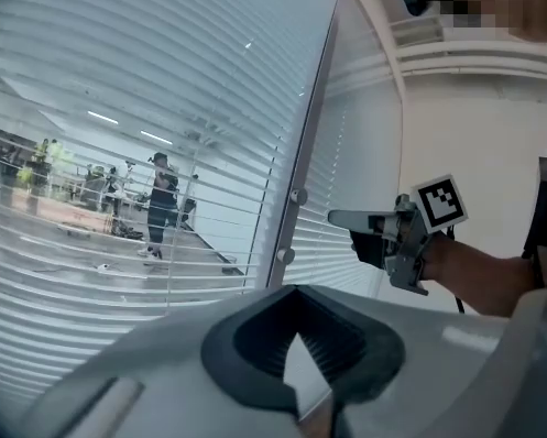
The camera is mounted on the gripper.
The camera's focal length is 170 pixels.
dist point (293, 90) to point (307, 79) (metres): 0.069
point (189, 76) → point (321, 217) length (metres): 0.421
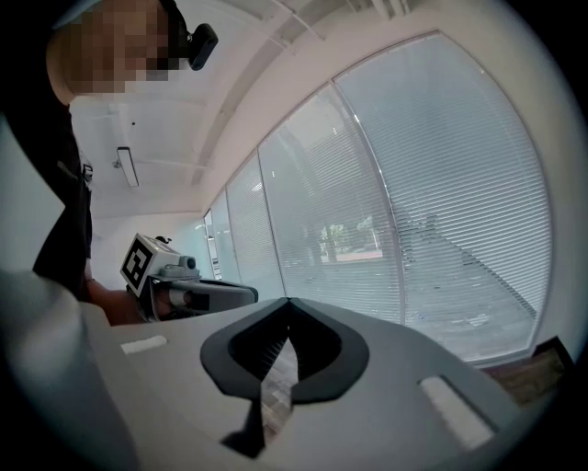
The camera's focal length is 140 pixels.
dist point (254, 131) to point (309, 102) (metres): 0.848
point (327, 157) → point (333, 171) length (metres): 0.128
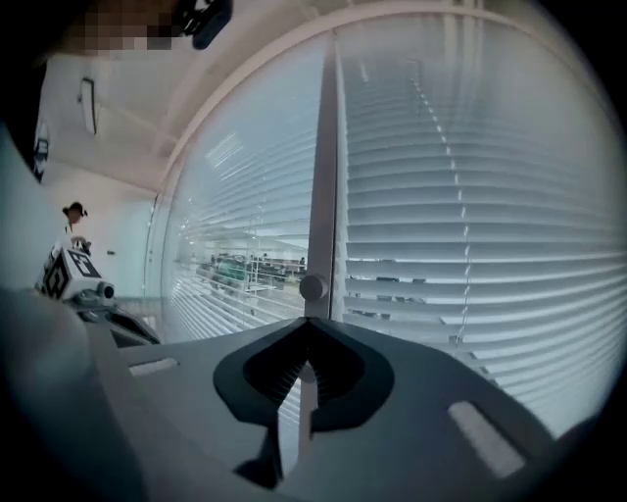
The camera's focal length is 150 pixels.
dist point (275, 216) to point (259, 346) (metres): 0.274
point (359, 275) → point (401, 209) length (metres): 0.112
